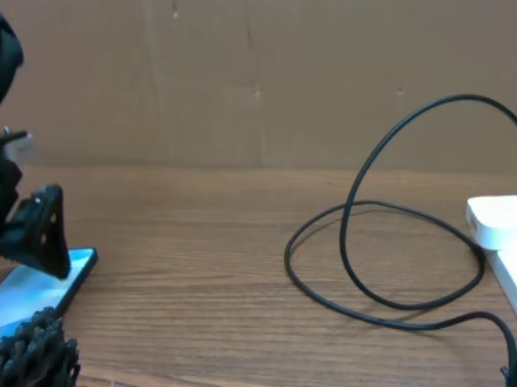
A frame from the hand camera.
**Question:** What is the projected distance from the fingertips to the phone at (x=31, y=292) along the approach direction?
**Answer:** Roughly 9.7 in.

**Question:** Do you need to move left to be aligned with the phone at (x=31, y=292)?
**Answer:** yes

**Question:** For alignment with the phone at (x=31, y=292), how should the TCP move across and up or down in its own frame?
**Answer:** Left 9.6 in, down 7.3 in.

